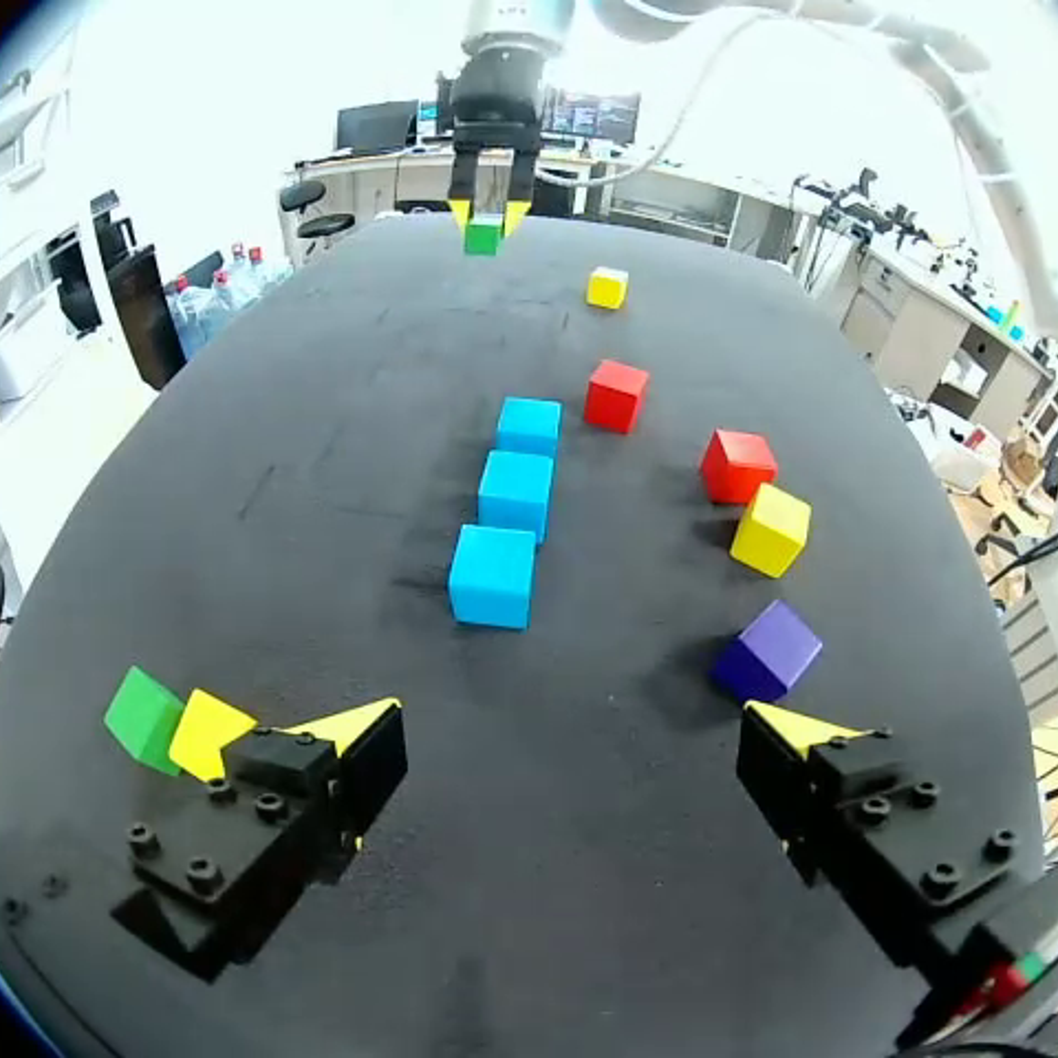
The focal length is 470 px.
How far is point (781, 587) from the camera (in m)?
0.222
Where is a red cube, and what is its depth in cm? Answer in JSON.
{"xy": [737, 463], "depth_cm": 23.1}
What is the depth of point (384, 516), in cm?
22.0
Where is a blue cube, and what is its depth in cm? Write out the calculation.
Location: (492, 567)
Opposite edges: (487, 623), (496, 529)
Apparent size = sqrt((496 - 487)**2 + (623 - 529)**2) = 94 px
True size ~ 3.8 cm
Distance = focal length * true size / apparent size = 470 * 3.8 / 94 = 19.0 cm
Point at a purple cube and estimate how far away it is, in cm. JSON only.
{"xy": [772, 655], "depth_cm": 16.4}
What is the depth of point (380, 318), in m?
0.350
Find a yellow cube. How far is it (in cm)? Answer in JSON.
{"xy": [772, 534], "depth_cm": 20.7}
